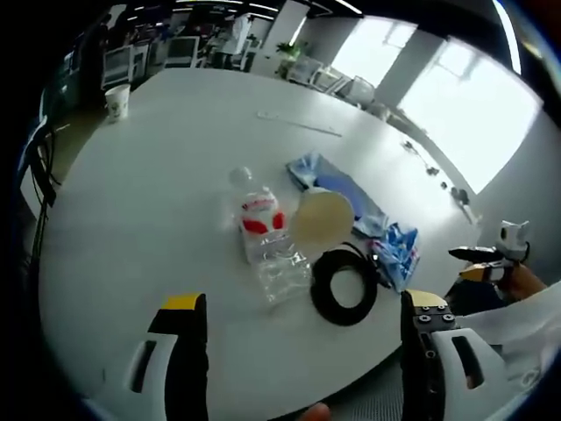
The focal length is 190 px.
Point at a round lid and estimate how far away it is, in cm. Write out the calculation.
Location: (322, 220)
Endpoints: (295, 212), (347, 235)
Size in the image = sqrt((347 - 295)^2 + (235 - 212)^2) = 57 px
Actual size ≈ 6.7 cm
Distance from the camera = focal length * actual size / size in the image = 190 * 6.7 / 57 = 22.3 cm
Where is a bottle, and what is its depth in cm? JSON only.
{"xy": [266, 238], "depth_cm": 18.3}
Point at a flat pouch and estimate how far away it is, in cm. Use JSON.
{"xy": [329, 182], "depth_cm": 35.0}
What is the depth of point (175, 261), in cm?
17.1
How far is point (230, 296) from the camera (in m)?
0.178
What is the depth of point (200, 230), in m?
0.207
